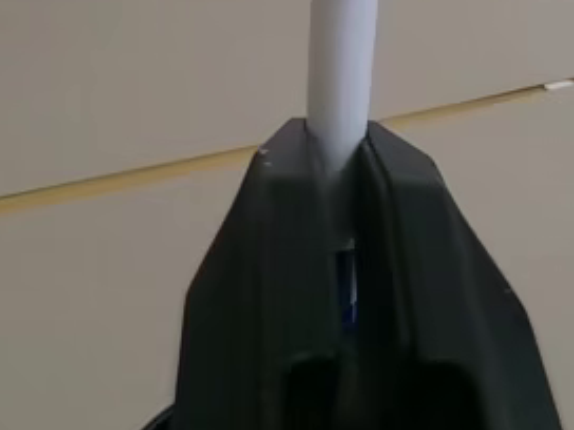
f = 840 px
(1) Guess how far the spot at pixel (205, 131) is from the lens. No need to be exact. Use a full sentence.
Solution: From the viewpoint of this photo, the spot at pixel (205, 131) is 19 in away.
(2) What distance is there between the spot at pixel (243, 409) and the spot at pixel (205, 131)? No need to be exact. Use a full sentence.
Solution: The spot at pixel (243, 409) and the spot at pixel (205, 131) sit about 16 in from each other.
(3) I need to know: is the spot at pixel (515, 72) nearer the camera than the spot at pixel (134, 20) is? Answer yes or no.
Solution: Yes
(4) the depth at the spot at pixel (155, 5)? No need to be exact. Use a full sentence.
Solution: The depth at the spot at pixel (155, 5) is 25 in.
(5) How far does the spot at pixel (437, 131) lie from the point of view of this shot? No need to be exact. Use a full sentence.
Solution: The depth at the spot at pixel (437, 131) is 18 in.
